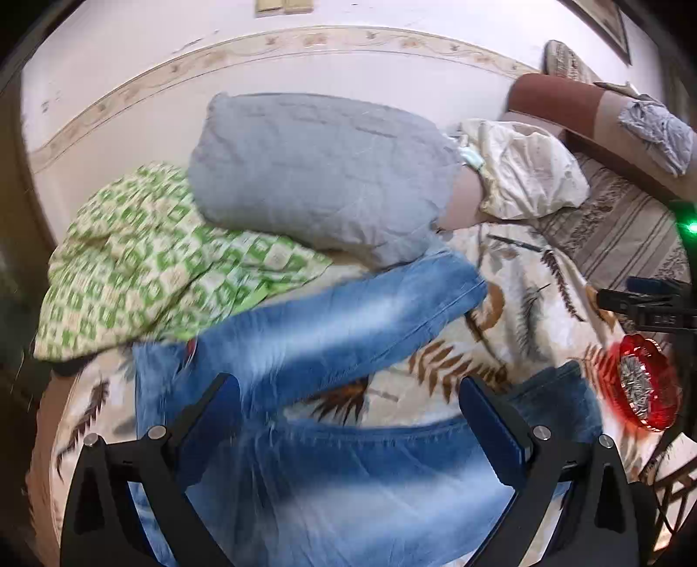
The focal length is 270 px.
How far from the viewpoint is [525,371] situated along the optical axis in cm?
29.3

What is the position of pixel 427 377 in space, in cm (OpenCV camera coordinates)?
(10.9, 10.4, 34.4)

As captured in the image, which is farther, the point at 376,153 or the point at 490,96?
the point at 490,96

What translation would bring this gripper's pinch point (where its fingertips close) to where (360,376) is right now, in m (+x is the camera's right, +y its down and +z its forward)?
(0.018, 0.063, 0.206)

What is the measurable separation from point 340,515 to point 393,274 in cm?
39.2

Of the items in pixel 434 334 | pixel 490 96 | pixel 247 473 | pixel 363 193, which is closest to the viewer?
pixel 247 473

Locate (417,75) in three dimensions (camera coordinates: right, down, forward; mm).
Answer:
(227, -730, 621)

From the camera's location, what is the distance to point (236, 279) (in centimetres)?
45.8

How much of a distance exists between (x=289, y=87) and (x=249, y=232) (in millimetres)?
501

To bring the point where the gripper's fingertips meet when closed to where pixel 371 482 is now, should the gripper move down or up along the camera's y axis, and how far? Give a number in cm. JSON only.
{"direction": "down", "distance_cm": 15.0}

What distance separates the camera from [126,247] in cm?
39.0

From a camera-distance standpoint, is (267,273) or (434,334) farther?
(267,273)

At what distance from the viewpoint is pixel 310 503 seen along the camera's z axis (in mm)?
209

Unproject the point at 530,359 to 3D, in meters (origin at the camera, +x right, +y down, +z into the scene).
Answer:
(0.251, 0.081, 0.299)

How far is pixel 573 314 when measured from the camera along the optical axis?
0.396 meters

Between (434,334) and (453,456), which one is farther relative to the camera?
(434,334)

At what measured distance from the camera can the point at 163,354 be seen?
31.9 centimetres

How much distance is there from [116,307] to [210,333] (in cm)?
22.9

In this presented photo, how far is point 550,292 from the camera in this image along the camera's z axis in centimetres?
44.4

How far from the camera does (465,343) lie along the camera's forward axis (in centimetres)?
38.3

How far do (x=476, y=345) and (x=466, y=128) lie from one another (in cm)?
68.5

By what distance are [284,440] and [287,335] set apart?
150 mm

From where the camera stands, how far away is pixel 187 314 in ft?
1.347

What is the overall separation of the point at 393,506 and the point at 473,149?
826mm

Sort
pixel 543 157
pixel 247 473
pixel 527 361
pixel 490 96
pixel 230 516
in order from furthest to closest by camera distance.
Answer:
pixel 490 96, pixel 543 157, pixel 527 361, pixel 247 473, pixel 230 516

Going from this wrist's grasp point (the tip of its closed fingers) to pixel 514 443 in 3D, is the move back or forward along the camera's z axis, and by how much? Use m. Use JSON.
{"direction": "back", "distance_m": 0.069}

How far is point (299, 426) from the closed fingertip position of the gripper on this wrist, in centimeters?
18.9
